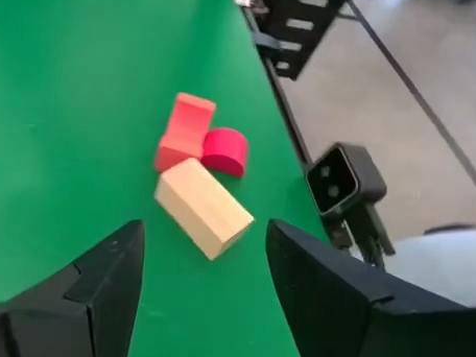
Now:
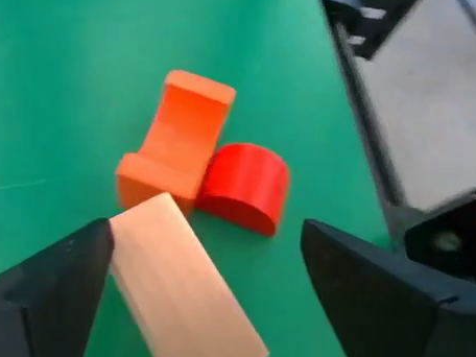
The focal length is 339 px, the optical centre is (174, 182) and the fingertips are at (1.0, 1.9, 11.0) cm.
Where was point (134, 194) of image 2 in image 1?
[168, 155]
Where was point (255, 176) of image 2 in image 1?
[231, 145]
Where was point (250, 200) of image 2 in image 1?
[230, 156]
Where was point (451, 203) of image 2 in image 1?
[325, 153]
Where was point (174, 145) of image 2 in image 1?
[185, 131]
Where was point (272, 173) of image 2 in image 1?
[239, 143]
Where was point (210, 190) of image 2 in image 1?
[208, 151]
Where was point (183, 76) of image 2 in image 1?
[186, 97]
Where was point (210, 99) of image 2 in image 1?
[202, 109]
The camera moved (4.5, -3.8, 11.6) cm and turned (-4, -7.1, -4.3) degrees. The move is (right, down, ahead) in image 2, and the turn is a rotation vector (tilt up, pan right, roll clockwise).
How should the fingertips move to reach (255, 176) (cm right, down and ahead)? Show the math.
Same point in image 1: (231, 145)
Lens distortion: small
Without the rotation = (231, 145) rotated by (4, 7.1, 4.3) degrees = (280, 126)
Disparity in y = 126 − 176 = -50 px
Pixels from centre = 126 − 182 = -56 px
Depth = (focal length × move down − pixels from centre × move ahead) ÷ disparity = (339 × (-3.8) − (-56) × 11.6) ÷ (-50) = (-1288.2 − (-649.6)) ÷ (-50) = -638.6 ÷ (-50) = 12.8 cm
Right of the camera = (x − centre x) × depth ÷ focal length = (255 − 174) × 12.8 ÷ 339 = 3.1 cm
Down from the camera = (y − centre y) × depth ÷ focal length = (176 − 182) × 12.8 ÷ 339 = -0.2 cm
From the fingertips = (right, down, depth) − fingertips = (3.1, -0.2, 12.8) − (1.0, 1.9, 11.0) = (2.1, -2.1, 1.8) cm
Is that point where the fingertips would close? no
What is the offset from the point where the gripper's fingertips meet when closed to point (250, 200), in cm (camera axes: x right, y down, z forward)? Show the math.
Same point in image 1: (230, 156)
Lens distortion: small
Without the rotation = (230, 156) rotated by (4, 7.1, 4.3) degrees = (278, 137)
Disparity in y = 137 − 200 = -63 px
Pixels from centre = 137 − 182 = -45 px
Depth = (focal length × move down − pixels from centre × move ahead) ÷ disparity = (339 × (-3.8) − (-45) × 11.6) ÷ (-63) = (-1288.2 − (-522)) ÷ (-63) = -766.2 ÷ (-63) = 12.2 cm
Right of the camera = (x − centre x) × depth ÷ focal length = (250 − 174) × 12.2 ÷ 339 = 2.7 cm
Down from the camera = (y − centre y) × depth ÷ focal length = (200 − 182) × 12.2 ÷ 339 = 0.6 cm
From the fingertips = (right, down, depth) − fingertips = (2.7, 0.6, 12.2) − (1.0, 1.9, 11.0) = (1.7, -1.3, 1.2) cm
Is that point where the fingertips would close? no
